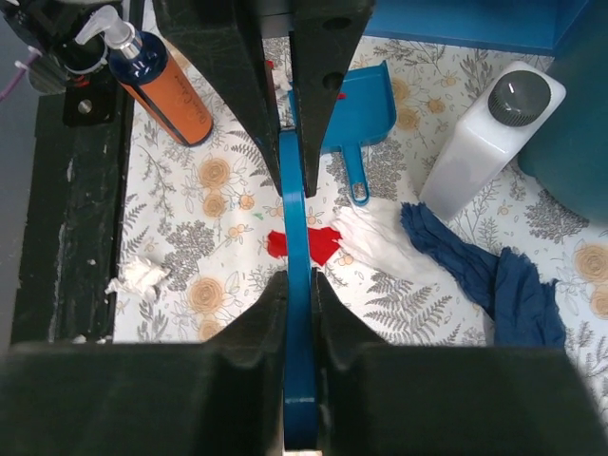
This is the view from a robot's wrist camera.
Question: Give me the range from the camera to the white bottle near (484, 138). [inches]
Answer: ~10.1 in

Question: Distance from the surface at (199, 14) to the white bottle near (484, 138) (inches)?
Answer: ~8.7 in

Question: Is the distance from the camera to the surface at (439, 185) smaller than the distance from the camera to the surface at (199, 14)? True or false?
Answer: False

Question: Length of the straight line joining the surface at (182, 146) and the surface at (522, 337) (inches)?
Answer: ~16.9 in

Question: How far are the surface at (566, 175) and the surface at (439, 185) from each other (inches)?
Answer: ~4.5 in

